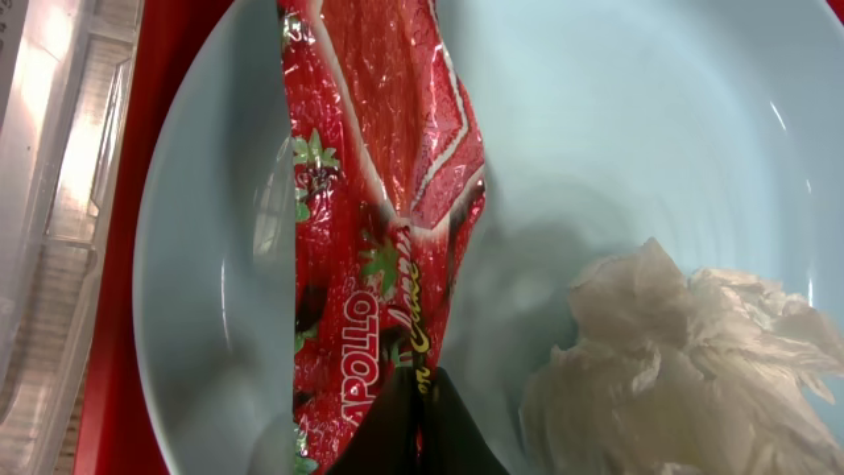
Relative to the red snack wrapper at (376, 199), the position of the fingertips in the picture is lower.
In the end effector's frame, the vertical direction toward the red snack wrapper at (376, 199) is up.
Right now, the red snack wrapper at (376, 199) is 4.3cm from the gripper tips.
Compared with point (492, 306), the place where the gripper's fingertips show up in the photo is lower.
